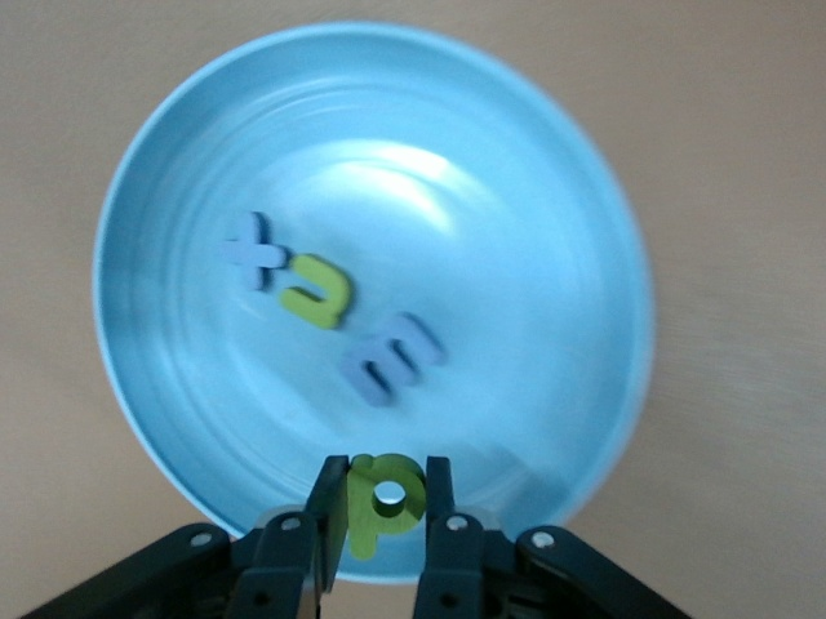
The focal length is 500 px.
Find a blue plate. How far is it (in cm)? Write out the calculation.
Pixel: (351, 192)
Edge pixels: (94, 277), (649, 280)
Apparent size = √((649 - 94)² + (280 - 277)²) = 555 px
Physical size ≈ 19.3 cm
Depth = focal length × physical size / apparent size = 500 × 19.3 / 555 = 17.4 cm
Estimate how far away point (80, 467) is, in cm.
24.2
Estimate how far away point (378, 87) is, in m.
0.167
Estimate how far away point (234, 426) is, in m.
0.211
